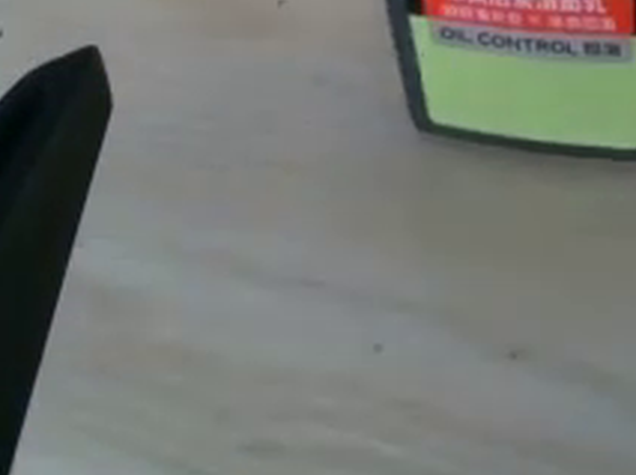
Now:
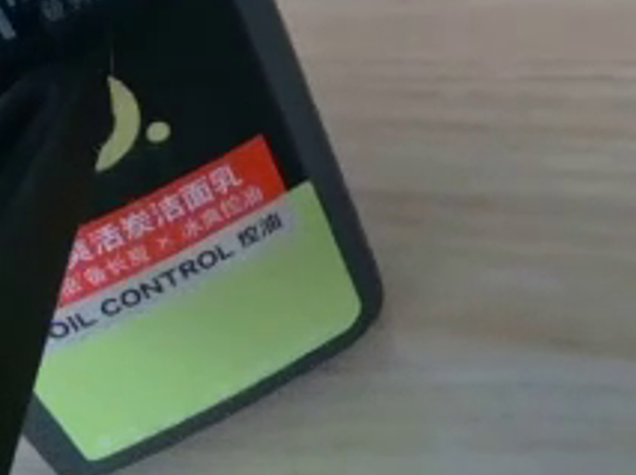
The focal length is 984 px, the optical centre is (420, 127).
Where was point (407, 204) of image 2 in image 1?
out of view
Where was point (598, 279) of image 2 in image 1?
out of view
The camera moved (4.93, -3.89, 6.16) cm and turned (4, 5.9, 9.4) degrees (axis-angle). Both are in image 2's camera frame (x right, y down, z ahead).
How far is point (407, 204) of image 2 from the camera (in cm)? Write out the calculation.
Match in image 1: out of view, so can't triangulate
Depth by eye ≈ 20.0 cm
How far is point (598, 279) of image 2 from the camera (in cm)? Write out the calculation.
Match in image 1: out of view, so can't triangulate
Depth by eye ≈ 17.7 cm
